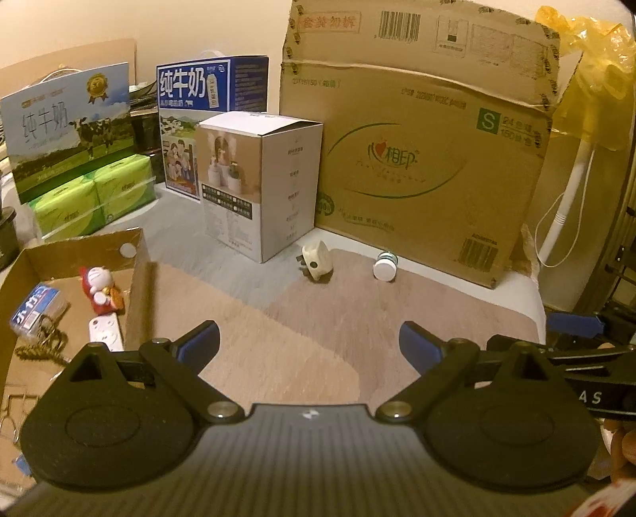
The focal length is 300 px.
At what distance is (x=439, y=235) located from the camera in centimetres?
39.9

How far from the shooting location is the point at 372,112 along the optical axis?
14.20 inches

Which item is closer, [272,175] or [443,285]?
[272,175]

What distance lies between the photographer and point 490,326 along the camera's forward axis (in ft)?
1.086

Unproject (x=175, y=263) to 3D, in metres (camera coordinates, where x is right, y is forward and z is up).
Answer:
(-0.192, 0.393, -0.018)

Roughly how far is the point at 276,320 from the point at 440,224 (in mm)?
258

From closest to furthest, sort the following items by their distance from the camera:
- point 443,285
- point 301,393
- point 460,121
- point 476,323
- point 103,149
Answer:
point 301,393 → point 460,121 → point 476,323 → point 443,285 → point 103,149

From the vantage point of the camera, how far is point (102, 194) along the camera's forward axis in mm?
428

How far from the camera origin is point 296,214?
43.4 cm

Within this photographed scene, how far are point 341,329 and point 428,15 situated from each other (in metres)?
0.406

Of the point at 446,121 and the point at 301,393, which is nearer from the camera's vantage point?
the point at 301,393

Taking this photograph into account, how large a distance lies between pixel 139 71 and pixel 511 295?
201.9cm

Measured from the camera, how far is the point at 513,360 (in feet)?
0.234

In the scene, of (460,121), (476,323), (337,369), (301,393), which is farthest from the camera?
(476,323)

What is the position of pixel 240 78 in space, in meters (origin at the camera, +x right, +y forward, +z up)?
(-0.107, 0.391, 0.265)

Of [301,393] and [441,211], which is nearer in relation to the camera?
[301,393]

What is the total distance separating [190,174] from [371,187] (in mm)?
344

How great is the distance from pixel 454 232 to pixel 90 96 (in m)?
0.651

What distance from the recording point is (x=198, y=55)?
113.3 cm

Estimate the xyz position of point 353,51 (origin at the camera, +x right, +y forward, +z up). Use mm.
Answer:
(58, 332, 270)

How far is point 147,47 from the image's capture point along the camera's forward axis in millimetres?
1216

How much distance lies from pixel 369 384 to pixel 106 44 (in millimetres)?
1925

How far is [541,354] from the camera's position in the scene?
2.82 inches
